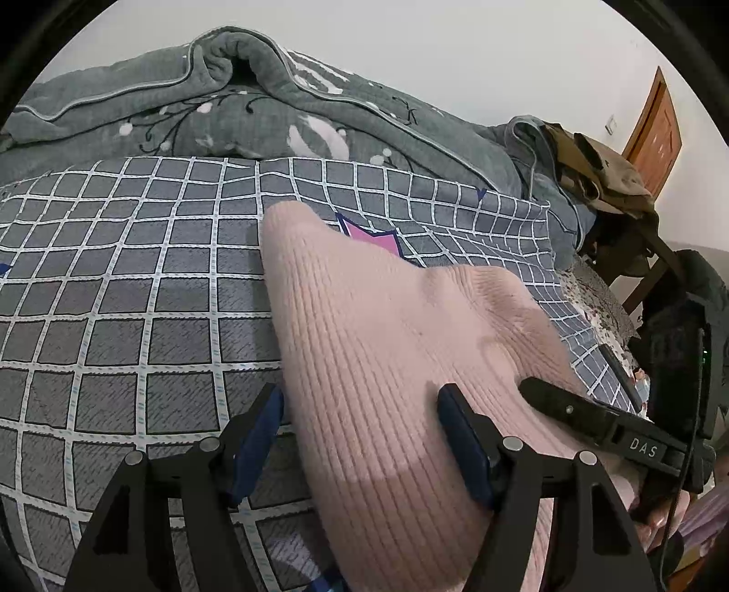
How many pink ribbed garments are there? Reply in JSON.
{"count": 1}
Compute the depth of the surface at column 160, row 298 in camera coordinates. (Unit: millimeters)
Depth: 145 millimeters.
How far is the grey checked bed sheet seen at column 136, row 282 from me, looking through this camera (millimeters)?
The camera is 144 millimeters from the grey checked bed sheet seen at column 136, row 282.
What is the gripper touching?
A pink ribbed knit garment.
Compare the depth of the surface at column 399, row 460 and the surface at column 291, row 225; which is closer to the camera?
That's the surface at column 399, row 460.
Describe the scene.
A black gripper is at a bed covered with a grey checked sheet, with a pink ribbed knit garment in front of it. A rumpled grey-green blanket with a white and dark pattern lies along the far side of the bed against a pale wall. On the right are some brown and dark items and, further back, a wooden door or panel.
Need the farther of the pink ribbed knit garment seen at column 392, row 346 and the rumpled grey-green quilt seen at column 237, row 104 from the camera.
The rumpled grey-green quilt, I'd say.
